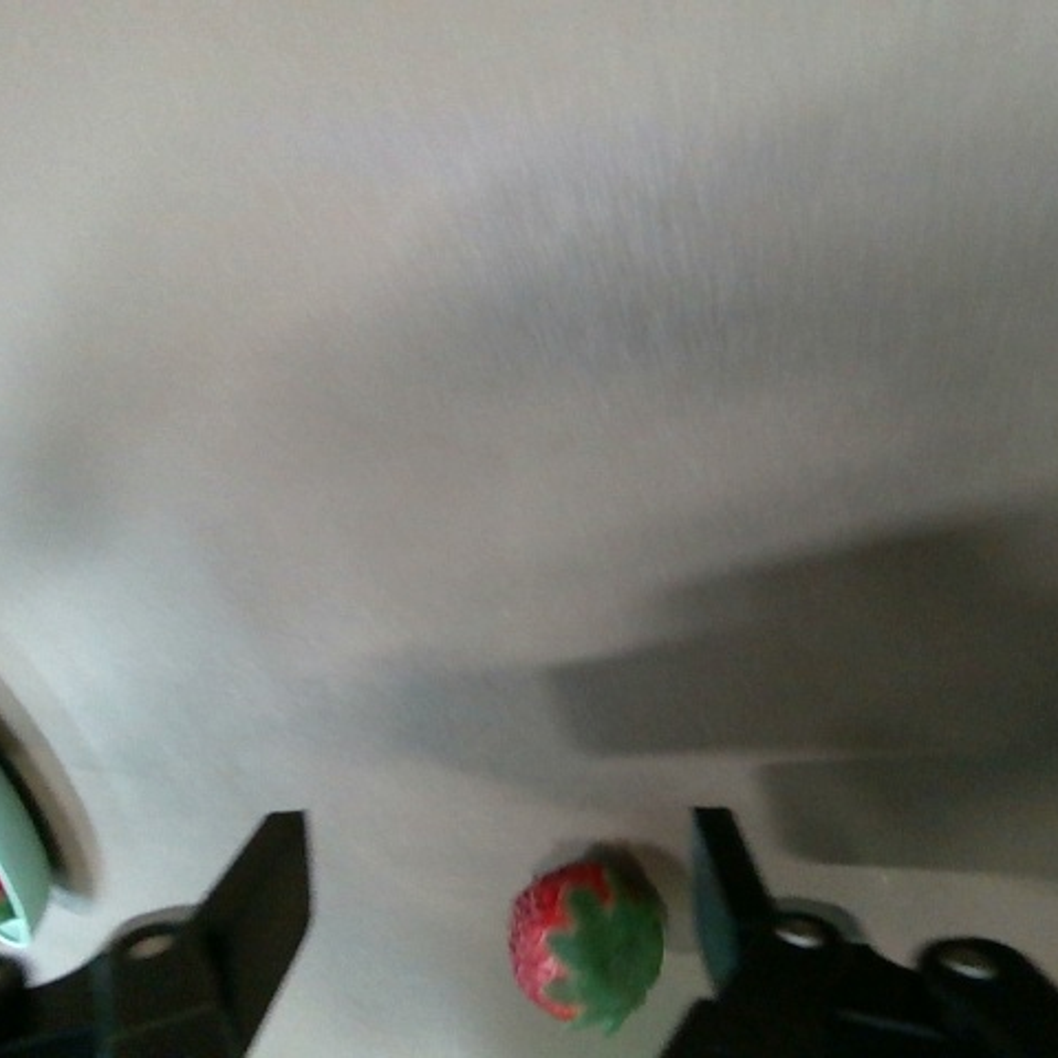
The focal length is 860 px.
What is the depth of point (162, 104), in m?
0.169
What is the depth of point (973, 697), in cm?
12.7
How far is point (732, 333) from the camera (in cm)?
12.5
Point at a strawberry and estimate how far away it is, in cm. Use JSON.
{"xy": [587, 926], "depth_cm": 17.8}
